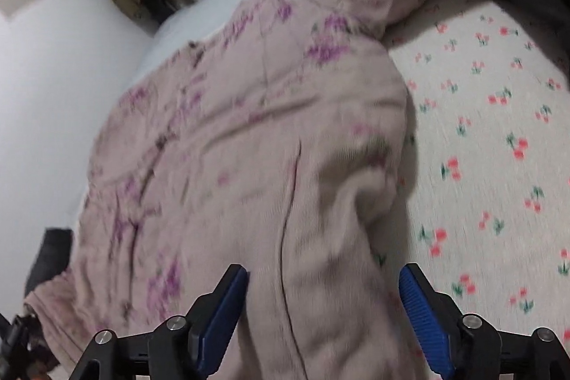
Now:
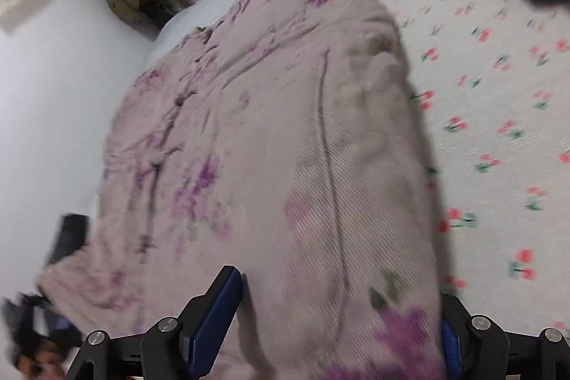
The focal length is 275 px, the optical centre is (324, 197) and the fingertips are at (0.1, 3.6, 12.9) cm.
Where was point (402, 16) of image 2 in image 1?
[419, 89]
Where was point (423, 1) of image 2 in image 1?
[446, 68]
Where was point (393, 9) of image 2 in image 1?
[408, 74]
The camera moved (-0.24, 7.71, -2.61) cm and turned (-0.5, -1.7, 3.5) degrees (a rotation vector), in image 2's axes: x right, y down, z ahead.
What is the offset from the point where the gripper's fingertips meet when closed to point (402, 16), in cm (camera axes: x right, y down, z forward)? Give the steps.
Match in image 1: (419, 89)
Lens distortion: too large to triangulate
Estimated depth ≈ 17.8 cm
Right of the camera ≈ 6.2 cm
Down from the camera ≈ -14.4 cm
From the fingertips = (right, down, depth) - fingertips = (6.2, -14.4, 17.8) - (0.1, 3.6, 12.9) = (6.1, -18.0, 4.9) cm
Would the fingertips close on that exact spot? no
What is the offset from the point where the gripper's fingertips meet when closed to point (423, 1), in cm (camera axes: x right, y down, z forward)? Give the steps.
Match in image 1: (446, 68)
Lens distortion: too large to triangulate
Estimated depth ≈ 17.5 cm
Right of the camera ≈ 8.2 cm
Down from the camera ≈ -16.3 cm
From the fingertips = (right, down, depth) - fingertips = (8.2, -16.3, 17.5) - (0.1, 3.6, 12.9) = (8.1, -19.9, 4.6) cm
Would the fingertips close on that exact spot? no
